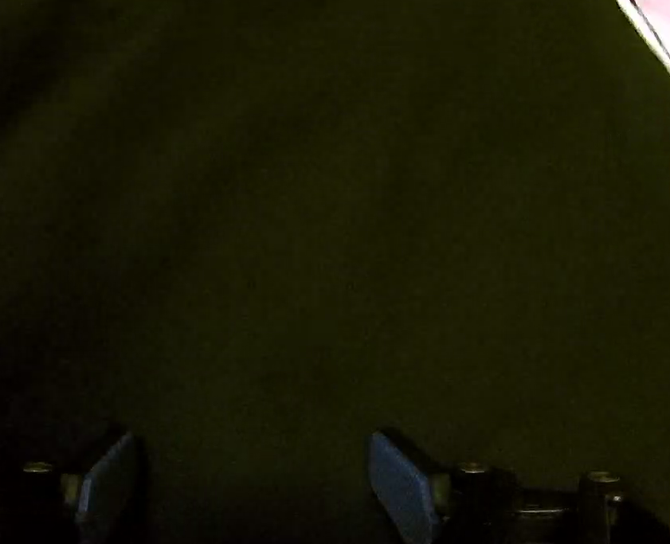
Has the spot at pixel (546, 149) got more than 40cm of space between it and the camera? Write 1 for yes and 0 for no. 0
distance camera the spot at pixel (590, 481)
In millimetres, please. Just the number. 91
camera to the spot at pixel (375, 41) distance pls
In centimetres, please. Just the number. 20.8
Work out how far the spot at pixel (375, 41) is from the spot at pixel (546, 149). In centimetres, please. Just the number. 7.3
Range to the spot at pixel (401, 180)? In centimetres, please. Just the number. 19.0
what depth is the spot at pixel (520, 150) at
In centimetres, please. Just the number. 20.4
